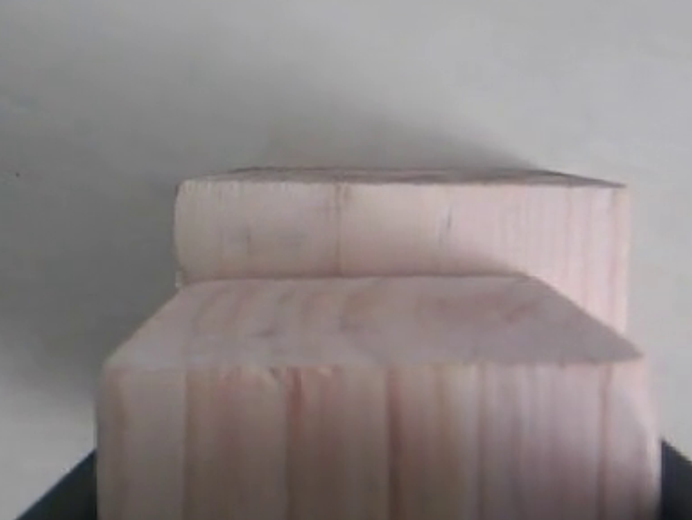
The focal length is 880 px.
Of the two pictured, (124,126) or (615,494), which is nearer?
(615,494)

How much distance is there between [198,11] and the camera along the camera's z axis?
0.736 ft

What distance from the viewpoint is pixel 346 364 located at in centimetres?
9.1

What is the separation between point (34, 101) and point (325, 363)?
0.167m

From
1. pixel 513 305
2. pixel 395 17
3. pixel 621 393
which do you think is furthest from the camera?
pixel 395 17

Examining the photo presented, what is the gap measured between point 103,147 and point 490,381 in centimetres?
16.6

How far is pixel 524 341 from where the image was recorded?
10.2cm

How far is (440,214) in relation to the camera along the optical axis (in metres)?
0.148

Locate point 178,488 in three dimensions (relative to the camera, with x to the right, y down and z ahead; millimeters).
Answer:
(-17, 23, 91)

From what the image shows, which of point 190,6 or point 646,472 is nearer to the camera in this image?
point 646,472

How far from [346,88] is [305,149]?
19 mm

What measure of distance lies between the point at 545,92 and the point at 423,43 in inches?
1.30

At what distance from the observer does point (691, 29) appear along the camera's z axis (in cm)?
21.7

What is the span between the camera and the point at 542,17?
219mm

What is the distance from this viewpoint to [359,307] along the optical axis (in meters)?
0.122

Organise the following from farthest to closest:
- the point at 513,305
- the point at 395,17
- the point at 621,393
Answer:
the point at 395,17 > the point at 513,305 > the point at 621,393

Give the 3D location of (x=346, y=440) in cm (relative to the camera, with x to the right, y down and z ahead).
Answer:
(0.0, 1.8, 9.0)

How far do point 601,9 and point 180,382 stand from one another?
168mm

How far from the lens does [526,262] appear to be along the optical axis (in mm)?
148

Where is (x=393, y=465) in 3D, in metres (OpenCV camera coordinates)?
(0.005, 0.021, 0.091)

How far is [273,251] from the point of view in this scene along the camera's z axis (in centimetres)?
15.0

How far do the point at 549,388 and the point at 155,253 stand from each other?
16.1 centimetres
